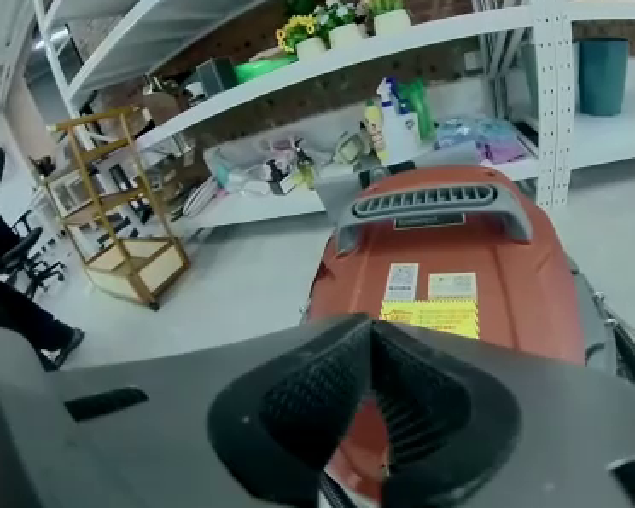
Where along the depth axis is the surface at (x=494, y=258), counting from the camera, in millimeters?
155 mm

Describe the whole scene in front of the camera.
A gripper's dark jaws point towards a large machine-like object with a grey handle and several stickers on top. Behind it, white metal shelves hold bottles, bags, potted flowers and other items. A wooden rack stands on the left, near part of a person and an office chair.

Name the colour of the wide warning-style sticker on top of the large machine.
The sticker is yellow.

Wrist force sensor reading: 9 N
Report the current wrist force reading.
9 N

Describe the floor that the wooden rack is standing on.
It stands on a smooth, pale floor.

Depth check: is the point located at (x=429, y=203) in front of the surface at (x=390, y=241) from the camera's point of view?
yes

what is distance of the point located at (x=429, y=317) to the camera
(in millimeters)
154 mm

